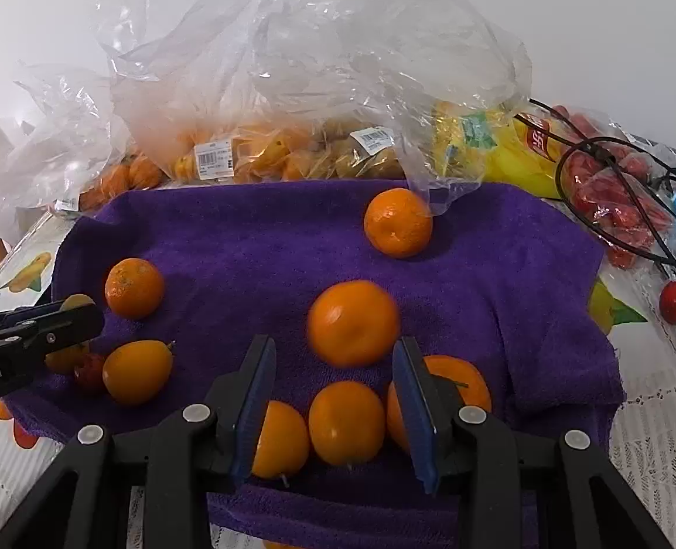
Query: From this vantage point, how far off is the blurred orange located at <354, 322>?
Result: 6.5 in
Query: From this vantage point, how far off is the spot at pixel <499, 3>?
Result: 10.1 in
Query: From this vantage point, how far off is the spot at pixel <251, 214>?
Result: 10.6 in
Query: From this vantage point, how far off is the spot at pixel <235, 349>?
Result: 7.7 in
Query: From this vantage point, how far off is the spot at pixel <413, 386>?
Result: 3.6 in
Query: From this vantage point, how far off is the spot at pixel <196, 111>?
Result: 11.0 in
